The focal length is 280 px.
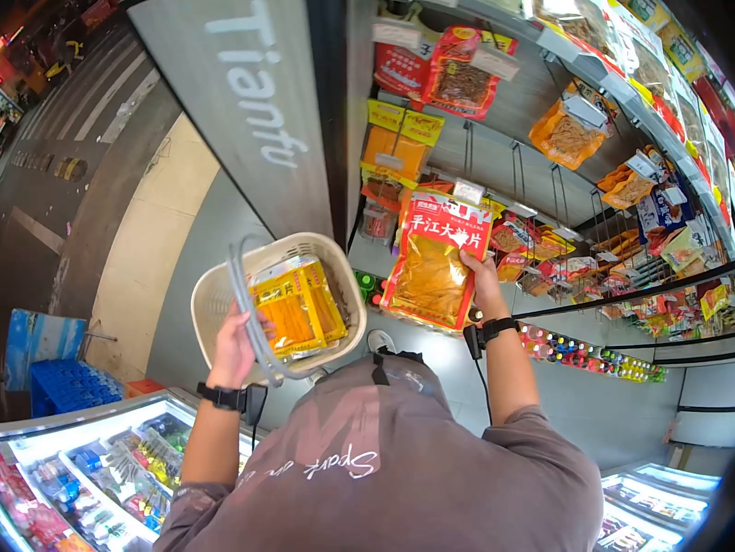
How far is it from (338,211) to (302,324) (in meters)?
0.307

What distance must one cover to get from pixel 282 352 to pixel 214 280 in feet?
0.871

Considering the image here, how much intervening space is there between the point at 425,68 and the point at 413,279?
459 millimetres

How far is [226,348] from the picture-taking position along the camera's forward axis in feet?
1.205

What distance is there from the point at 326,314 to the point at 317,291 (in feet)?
0.214

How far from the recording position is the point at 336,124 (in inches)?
14.94

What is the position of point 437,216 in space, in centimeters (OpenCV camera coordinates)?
(13.6, -11.3, 52.6)

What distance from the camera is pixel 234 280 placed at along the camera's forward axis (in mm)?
449

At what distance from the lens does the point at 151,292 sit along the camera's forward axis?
5.760 feet

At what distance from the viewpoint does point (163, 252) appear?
2.092 metres

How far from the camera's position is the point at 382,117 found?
707mm

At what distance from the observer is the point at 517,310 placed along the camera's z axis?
4.543ft

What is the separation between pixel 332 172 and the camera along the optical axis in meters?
0.530

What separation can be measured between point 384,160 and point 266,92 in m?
0.272

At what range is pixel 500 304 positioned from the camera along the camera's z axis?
0.482 meters

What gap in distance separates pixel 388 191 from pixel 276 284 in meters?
0.571

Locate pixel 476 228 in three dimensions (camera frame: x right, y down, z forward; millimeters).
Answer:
(219, -93, 530)

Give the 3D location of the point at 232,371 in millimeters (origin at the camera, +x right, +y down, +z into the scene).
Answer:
(-202, 147, 375)
